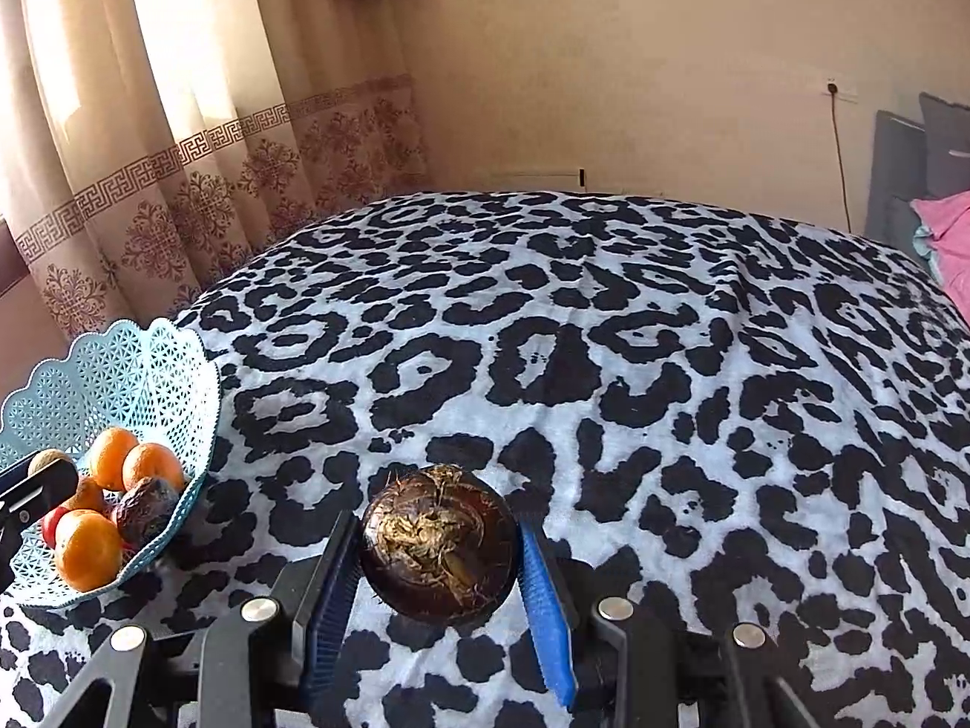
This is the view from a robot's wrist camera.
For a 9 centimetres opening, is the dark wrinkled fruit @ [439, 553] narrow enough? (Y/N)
Y

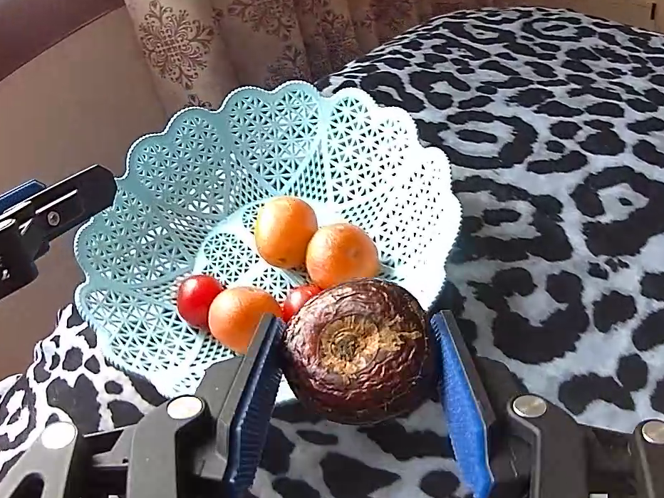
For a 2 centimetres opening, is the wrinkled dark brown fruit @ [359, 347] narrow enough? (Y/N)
N

